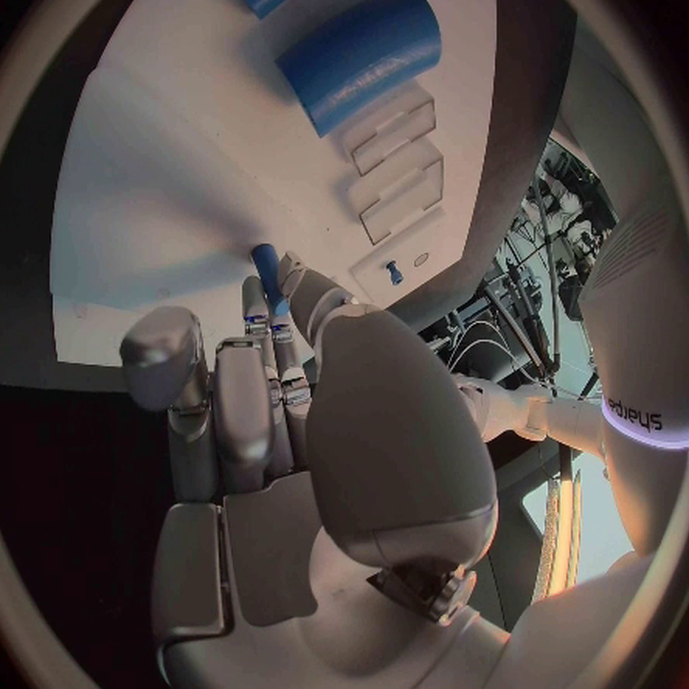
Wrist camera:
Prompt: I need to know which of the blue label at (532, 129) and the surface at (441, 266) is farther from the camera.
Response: Not in frame.

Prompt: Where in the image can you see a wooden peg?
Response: Not in view.

